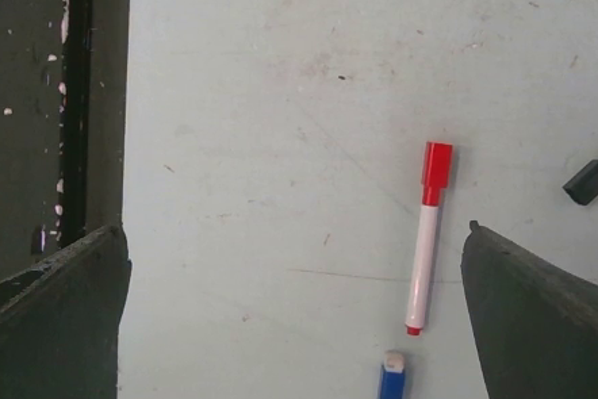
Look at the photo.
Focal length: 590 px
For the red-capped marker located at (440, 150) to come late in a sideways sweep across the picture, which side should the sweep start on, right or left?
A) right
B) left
B)
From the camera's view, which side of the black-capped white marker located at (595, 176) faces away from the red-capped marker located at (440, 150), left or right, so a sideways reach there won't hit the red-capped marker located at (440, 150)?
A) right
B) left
A)
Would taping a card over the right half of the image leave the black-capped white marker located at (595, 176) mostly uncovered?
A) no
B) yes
A)
